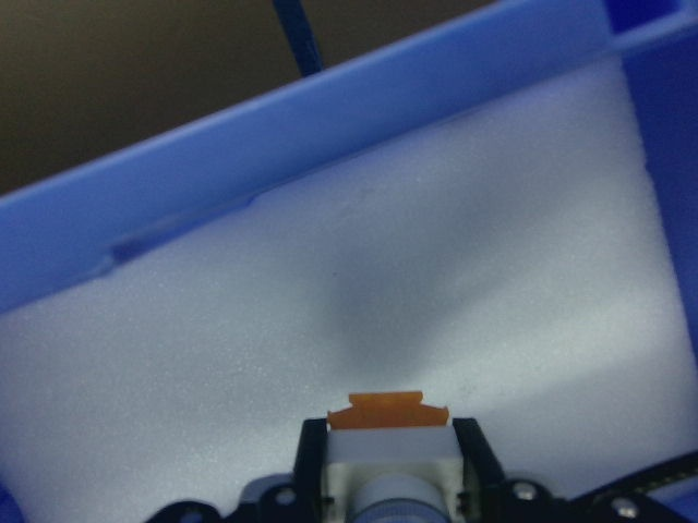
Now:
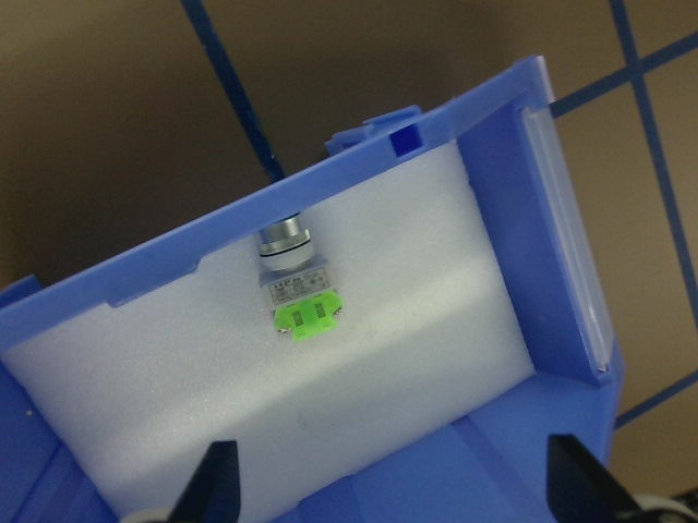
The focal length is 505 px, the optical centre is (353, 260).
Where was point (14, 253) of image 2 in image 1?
out of view
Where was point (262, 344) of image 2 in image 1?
[299, 388]
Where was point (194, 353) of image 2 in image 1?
[199, 390]
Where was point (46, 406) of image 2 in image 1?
out of view
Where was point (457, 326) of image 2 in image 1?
[603, 392]
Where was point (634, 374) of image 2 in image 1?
out of view
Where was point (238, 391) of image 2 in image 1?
[258, 453]
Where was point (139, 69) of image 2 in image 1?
out of view
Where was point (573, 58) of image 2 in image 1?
out of view
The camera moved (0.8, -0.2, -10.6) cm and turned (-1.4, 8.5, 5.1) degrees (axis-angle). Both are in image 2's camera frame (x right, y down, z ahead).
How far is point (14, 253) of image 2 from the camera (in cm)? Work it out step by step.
Match in image 1: out of view, so can't triangulate
Estimated depth ≈ 27.8 cm
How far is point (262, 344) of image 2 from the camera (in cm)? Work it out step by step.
Match in image 1: (299, 388)
Lens distortion: small
Corrected for the turn = (299, 388) rotated by (1.4, -8.5, -5.1) degrees = (234, 386)
Shift in y = 386 - 344 = 42 px
Pixels from centre = 386 - 260 = 126 px
Depth = (focal length × move down - pixels from centre × move ahead) / shift = (505 × (-0.2) - 126 × (-10.6)) / 42 = (-101 - (-1335.6)) / 42 = 1234.6 / 42 = 29.4 cm
